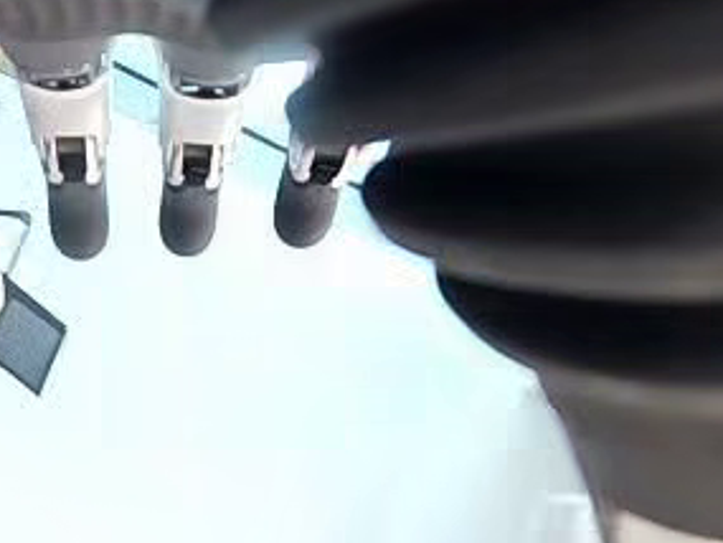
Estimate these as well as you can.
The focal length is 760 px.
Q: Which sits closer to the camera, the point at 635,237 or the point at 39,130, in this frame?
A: the point at 635,237
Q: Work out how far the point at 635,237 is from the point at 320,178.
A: around 0.112 m
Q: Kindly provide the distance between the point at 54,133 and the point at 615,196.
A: around 0.123 m
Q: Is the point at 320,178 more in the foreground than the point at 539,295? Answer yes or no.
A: no
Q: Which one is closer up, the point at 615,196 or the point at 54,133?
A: the point at 615,196
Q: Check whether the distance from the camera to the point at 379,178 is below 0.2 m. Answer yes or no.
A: yes
